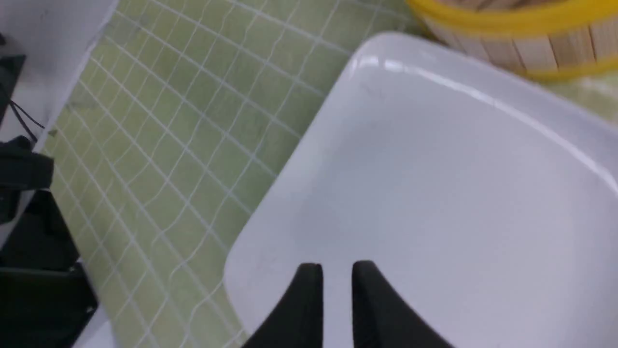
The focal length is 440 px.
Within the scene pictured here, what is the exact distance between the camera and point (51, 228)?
2.093 ft

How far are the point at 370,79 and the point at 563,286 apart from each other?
199 millimetres

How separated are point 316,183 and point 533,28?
0.628 feet

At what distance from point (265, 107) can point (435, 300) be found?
25.0 cm

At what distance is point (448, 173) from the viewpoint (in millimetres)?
300

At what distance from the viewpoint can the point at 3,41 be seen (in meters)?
0.789

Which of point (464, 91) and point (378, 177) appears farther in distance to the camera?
point (378, 177)

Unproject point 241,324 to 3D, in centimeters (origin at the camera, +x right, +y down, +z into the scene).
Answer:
(-6.6, 12.2, 37.7)

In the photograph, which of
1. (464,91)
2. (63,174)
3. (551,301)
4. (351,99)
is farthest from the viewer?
(63,174)

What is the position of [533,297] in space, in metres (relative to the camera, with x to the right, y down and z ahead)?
(0.123, 0.066, 0.251)

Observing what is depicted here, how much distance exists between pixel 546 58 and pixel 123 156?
50.0 centimetres

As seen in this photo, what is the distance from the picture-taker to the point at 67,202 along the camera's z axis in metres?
0.631

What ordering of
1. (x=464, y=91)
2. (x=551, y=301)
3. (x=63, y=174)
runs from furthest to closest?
(x=63, y=174)
(x=464, y=91)
(x=551, y=301)

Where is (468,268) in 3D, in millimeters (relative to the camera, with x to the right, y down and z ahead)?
(94, 54, 275)

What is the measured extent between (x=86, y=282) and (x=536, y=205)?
1.634ft

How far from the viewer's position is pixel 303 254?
35.3 centimetres

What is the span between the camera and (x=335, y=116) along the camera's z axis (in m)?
0.363

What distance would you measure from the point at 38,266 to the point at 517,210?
2.114 ft

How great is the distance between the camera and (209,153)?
1.544 ft

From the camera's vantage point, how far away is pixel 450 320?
273 millimetres

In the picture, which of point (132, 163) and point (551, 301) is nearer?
point (551, 301)

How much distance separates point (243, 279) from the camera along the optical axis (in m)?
0.374

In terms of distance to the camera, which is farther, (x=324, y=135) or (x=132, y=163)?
(x=132, y=163)
